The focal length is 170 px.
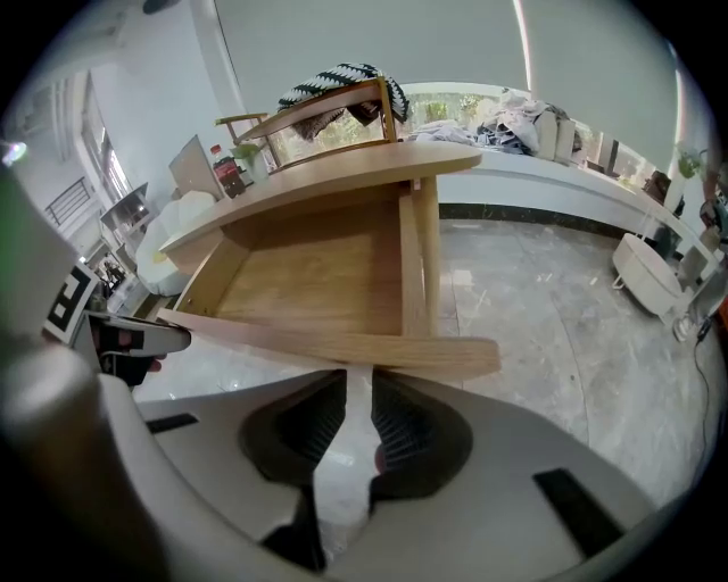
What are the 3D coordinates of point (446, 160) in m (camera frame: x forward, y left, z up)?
(0.158, -0.098, 0.148)

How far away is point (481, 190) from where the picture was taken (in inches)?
29.16

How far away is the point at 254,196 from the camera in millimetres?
264

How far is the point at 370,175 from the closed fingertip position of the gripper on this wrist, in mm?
188

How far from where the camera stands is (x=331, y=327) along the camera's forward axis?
0.623 ft

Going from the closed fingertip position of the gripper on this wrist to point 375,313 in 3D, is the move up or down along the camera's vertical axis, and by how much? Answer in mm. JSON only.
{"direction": "up", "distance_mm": 27}

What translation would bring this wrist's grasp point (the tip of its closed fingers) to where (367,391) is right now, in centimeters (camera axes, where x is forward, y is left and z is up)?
(31.5, -2.6, -22.1)

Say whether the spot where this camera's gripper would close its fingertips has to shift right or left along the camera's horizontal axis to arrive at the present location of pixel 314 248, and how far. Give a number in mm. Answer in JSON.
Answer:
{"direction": "left", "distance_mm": 73}

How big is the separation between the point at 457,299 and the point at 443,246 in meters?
0.330

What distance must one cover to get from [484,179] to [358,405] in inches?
44.57

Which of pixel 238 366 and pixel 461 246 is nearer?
pixel 238 366

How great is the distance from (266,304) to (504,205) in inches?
46.93

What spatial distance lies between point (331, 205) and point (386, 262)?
0.222 meters

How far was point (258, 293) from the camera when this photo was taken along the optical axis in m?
0.250

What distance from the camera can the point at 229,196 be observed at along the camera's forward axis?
15.65 inches

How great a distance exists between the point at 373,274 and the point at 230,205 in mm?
358

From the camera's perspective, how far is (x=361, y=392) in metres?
0.423

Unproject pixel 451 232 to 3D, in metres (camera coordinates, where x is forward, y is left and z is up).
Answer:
(0.830, -0.479, 0.305)

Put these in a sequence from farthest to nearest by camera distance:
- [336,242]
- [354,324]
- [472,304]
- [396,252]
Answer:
1. [472,304]
2. [336,242]
3. [396,252]
4. [354,324]

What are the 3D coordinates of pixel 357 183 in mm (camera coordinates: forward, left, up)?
(175, 4, 119)

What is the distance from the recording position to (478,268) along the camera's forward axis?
2.049 feet

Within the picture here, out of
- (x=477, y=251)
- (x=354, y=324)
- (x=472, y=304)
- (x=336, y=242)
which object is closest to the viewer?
(x=354, y=324)

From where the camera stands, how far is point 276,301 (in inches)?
9.13

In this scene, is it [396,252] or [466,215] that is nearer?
[396,252]

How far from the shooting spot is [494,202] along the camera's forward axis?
0.763 m

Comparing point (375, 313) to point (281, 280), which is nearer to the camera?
point (375, 313)

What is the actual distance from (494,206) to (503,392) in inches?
37.29
